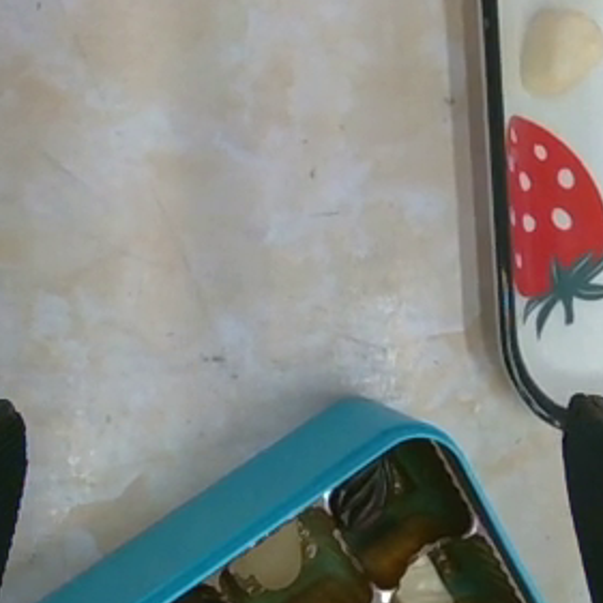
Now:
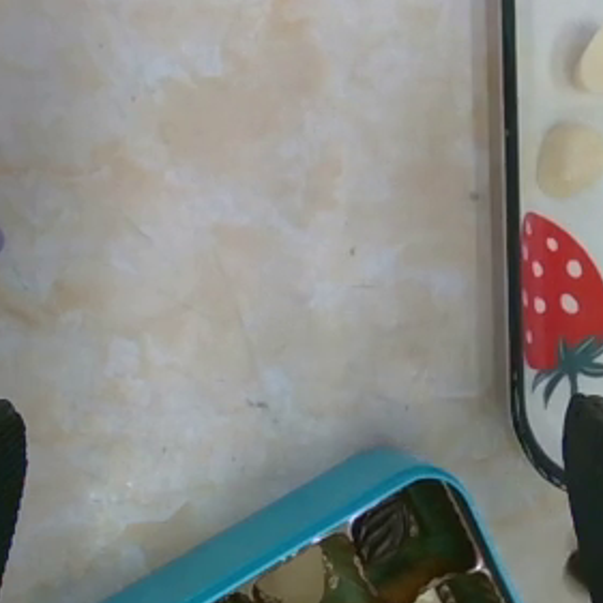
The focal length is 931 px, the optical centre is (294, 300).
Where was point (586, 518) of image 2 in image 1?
on the gripper
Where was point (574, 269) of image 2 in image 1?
[565, 179]
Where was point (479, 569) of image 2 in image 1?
[475, 532]
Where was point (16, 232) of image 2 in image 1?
out of view
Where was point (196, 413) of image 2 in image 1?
[142, 374]
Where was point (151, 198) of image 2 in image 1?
[70, 125]
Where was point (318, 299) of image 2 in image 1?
[276, 232]
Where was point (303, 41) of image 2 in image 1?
out of view
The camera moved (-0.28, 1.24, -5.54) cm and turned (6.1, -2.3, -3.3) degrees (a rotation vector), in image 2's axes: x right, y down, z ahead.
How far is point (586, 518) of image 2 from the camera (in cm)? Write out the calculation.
In image 1: it moves with the camera, so can't triangulate
Depth by eye ~ 13.8 cm
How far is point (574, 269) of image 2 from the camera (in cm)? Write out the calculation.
In image 1: (565, 179)
Lens distortion: small
With the camera's turn undone = (565, 179) rotated by (-6.1, 2.3, 3.3) degrees = (608, 295)
Parallax in x = 608 - 574 = 34 px
Pixels from centre = 608 - 294 = 314 px
Depth = (focal length * move right - pixels from centre * move ahead) / parallax = (931 * (-0.28) - 314 * (-5.54)) / 34 = (-260.68 - (-1739.56)) / 34 = 1478.88 / 34 = 43.5 cm
